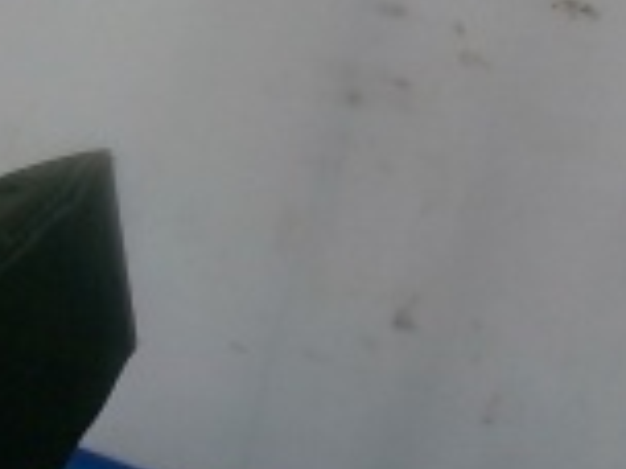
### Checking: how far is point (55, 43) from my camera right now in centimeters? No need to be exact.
32 cm or so.

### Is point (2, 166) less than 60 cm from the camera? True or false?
True

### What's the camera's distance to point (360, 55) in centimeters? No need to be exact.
Somewhere near 29 cm.

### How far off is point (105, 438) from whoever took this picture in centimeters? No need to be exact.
I'd estimate 33 cm.

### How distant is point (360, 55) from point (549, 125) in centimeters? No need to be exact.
Estimated: 7 cm.

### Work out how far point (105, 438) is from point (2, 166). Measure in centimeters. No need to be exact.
I'd say 10 cm.

